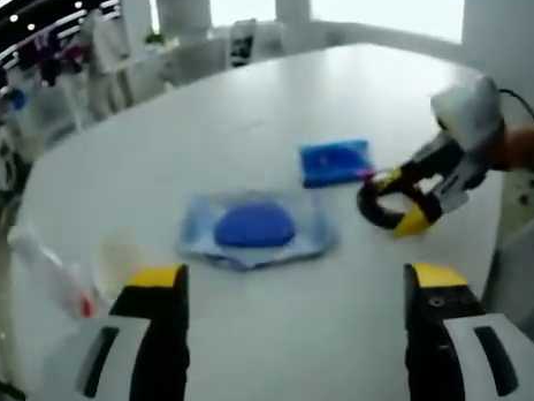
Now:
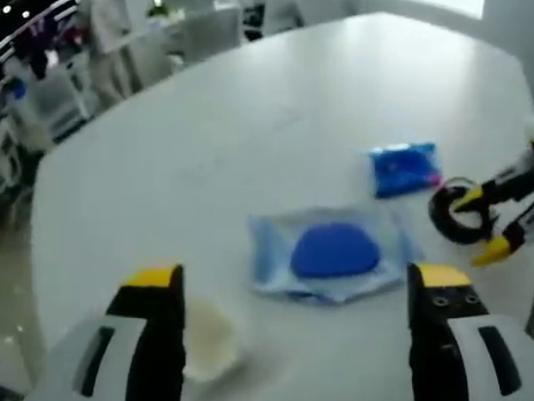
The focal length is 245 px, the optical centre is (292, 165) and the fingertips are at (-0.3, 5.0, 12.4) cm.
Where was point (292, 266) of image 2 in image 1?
[214, 234]
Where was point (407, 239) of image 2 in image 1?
[325, 219]
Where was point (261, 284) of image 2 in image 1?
[185, 246]
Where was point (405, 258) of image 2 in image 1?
[319, 235]
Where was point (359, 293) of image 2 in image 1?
[269, 260]
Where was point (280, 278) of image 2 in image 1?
[202, 243]
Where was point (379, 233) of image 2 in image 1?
[297, 212]
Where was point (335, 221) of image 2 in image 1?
[258, 201]
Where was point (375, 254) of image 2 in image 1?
[291, 229]
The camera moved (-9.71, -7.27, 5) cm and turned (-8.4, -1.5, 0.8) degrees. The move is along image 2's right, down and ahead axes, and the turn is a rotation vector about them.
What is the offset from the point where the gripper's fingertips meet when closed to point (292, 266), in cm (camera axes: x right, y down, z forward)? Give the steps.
Same point in image 1: (214, 234)
Lens distortion: small
Without the rotation = (214, 234) rotated by (8.4, 1.5, -0.8) degrees = (224, 197)
Parallax in y = 197 - 266 = -69 px
Pixels from centre = 197 - 165 = 32 px
Depth = (focal length × move down - pixels from centre × move ahead) / parallax = (245 × (-7.27) - 32 × 5) / (-69) = (-1781.15 - 160) / (-69) = -1941.15 / (-69) = 28.1 cm
Right of the camera ≈ 0.0 cm
Down from the camera ≈ 12.3 cm
Offset = (right, down, depth) - fingertips = (0.0, 12.3, 28.1) - (-0.3, 5.0, 12.4) = (0.3, 7.3, 15.7) cm
Between the fingers? no
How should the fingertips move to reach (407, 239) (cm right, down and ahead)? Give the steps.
Same point in image 1: (325, 219)
Lens distortion: too large to triangulate
Estimated depth ≈ 27.5 cm
Right of the camera ≈ 14.6 cm
Down from the camera ≈ 9.3 cm
Offset = (right, down, depth) - fingertips = (14.6, 9.3, 27.5) - (-0.3, 5.0, 12.4) = (14.9, 4.3, 15.1) cm
Between the fingers? no
